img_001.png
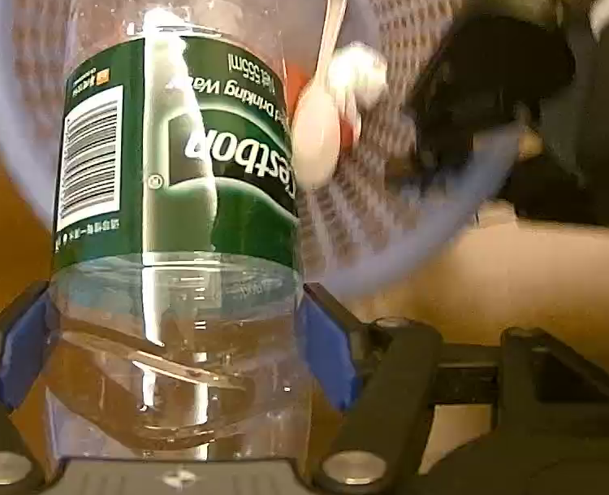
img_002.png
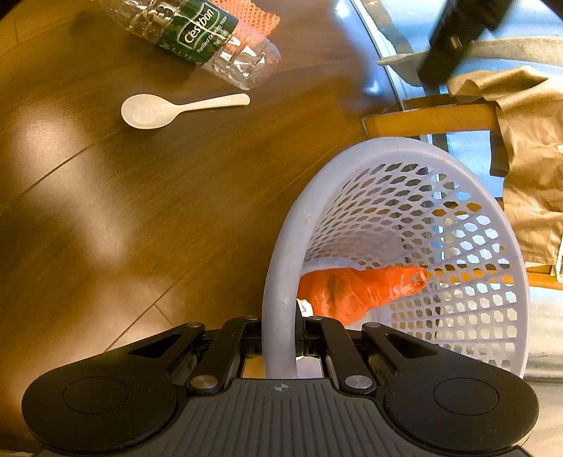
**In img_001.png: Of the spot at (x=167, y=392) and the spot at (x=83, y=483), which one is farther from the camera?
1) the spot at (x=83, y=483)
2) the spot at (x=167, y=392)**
2)

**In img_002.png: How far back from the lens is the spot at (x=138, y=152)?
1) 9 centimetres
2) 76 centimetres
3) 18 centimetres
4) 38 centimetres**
3)

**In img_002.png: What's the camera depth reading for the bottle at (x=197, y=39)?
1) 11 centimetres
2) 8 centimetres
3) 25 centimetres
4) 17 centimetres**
4)

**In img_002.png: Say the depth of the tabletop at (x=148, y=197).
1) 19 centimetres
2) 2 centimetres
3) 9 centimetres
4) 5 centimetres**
1)

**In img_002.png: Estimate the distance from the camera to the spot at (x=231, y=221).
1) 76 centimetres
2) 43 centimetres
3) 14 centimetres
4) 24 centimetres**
4)

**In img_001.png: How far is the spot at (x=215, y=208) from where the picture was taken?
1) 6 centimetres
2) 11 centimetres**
2)

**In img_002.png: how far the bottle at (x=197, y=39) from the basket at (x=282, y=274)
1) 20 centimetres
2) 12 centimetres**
1)

